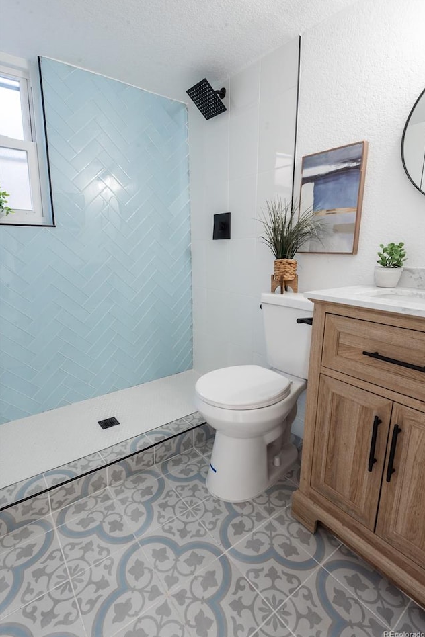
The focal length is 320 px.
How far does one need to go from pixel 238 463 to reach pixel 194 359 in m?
1.24

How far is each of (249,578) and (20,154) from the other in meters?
2.27

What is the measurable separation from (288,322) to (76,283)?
4.30 ft

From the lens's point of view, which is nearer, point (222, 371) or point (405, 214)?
point (405, 214)

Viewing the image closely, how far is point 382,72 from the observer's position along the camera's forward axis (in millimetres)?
1272

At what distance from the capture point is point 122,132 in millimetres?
1999

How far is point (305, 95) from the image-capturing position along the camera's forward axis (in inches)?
61.0

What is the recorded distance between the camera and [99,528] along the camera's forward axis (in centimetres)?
132

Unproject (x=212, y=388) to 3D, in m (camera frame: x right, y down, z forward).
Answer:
(0.00, 0.30, 1.40)

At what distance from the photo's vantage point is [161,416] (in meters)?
1.92

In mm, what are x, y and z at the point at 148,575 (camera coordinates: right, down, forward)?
(-224, 898, 1133)

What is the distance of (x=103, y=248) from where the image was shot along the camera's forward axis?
2060 millimetres

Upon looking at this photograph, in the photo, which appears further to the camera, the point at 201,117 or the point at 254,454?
the point at 201,117

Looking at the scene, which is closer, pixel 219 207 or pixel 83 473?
pixel 83 473

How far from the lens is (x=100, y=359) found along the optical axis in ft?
7.06

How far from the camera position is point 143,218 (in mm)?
2181

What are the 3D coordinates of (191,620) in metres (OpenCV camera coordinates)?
(-0.07, 0.93, 1.00)

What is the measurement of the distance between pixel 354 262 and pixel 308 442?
2.66 ft

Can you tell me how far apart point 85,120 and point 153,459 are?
1.92m

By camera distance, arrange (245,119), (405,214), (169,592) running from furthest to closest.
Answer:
1. (245,119)
2. (405,214)
3. (169,592)

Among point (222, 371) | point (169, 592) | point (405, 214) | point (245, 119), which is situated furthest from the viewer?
point (245, 119)

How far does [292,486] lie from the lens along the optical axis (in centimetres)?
154

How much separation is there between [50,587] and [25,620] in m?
0.10
